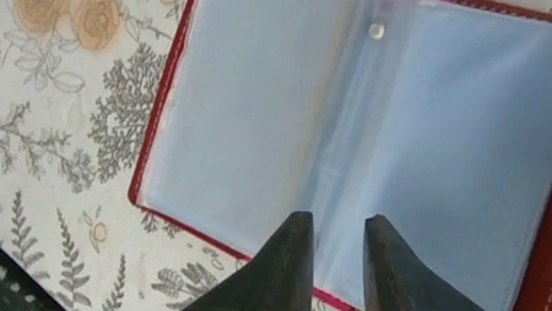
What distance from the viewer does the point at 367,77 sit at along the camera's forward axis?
0.191 meters

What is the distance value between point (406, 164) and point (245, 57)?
0.067 metres

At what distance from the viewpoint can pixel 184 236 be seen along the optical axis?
0.240 metres

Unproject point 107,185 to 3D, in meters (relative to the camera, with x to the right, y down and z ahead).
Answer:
(-0.068, 0.012, 0.265)

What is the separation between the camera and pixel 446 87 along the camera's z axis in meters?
0.173

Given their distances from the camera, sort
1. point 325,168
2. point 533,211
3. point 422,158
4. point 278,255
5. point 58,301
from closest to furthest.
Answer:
point 278,255 < point 533,211 < point 422,158 < point 325,168 < point 58,301

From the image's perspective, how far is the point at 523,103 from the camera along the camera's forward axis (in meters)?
0.160

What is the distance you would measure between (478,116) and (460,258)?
40mm

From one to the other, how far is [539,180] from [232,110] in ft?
0.343

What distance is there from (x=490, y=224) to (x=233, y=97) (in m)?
0.096

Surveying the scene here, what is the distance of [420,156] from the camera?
0.180 metres

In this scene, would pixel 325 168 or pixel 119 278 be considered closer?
pixel 325 168

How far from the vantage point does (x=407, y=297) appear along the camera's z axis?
0.296 ft

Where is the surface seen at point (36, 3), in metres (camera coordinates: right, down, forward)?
(-0.109, -0.070, 0.298)

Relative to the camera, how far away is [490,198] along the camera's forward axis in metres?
0.165

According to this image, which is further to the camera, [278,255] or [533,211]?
[533,211]

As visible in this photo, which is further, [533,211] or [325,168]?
[325,168]

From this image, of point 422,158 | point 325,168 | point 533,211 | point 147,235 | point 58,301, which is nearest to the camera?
point 533,211

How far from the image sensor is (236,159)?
21.6 cm

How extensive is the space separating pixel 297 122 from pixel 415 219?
0.169ft

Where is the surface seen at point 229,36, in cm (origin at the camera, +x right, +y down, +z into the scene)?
(-1.5, -4.1, 21.6)

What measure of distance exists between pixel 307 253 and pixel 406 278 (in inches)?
1.04

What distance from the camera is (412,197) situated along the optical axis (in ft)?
0.593
